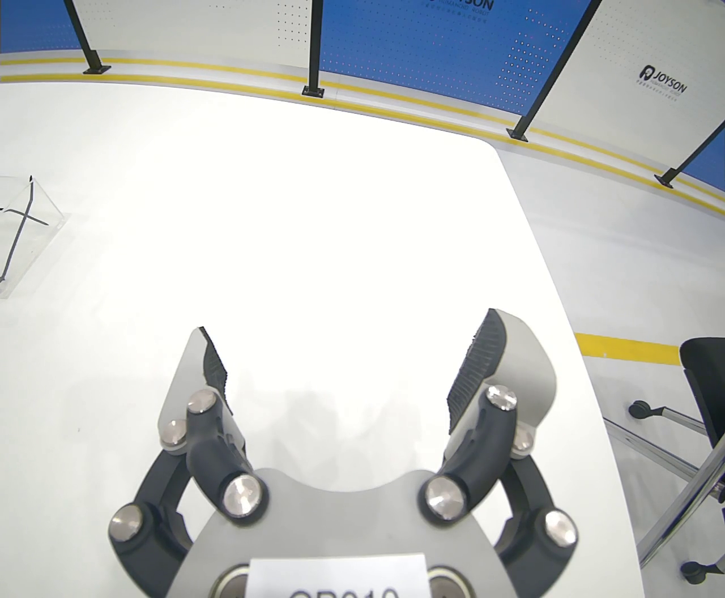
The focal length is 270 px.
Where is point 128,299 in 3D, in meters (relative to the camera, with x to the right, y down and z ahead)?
(-0.186, 0.013, 0.215)

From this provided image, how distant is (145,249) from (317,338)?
180 millimetres

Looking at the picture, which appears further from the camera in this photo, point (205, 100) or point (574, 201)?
point (574, 201)

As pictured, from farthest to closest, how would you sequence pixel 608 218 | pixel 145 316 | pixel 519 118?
pixel 519 118 > pixel 608 218 > pixel 145 316

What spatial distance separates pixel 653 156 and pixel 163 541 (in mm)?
3451

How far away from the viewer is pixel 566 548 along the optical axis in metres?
0.056

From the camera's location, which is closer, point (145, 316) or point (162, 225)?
point (145, 316)

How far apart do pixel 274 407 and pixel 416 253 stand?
198mm

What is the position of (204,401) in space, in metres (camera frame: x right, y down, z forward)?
(-0.045, 0.034, 0.078)

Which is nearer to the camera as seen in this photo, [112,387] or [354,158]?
[112,387]

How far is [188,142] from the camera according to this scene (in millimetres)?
343

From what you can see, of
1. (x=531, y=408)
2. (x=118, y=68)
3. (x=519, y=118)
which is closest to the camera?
(x=531, y=408)

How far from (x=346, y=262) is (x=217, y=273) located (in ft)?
0.384

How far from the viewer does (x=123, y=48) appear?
1.201 m

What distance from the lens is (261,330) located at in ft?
0.715

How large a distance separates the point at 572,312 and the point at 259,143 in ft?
4.419

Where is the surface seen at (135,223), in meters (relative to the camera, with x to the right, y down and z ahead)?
(-0.220, -0.057, 0.261)

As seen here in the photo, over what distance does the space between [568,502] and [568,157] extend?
2.681m

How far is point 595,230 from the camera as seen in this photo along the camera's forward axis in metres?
1.594

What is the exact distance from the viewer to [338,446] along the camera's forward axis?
0.179m

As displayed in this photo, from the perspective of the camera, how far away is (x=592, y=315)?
1.171 metres

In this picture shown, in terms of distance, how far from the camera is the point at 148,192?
288 millimetres

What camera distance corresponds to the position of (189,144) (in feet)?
1.123
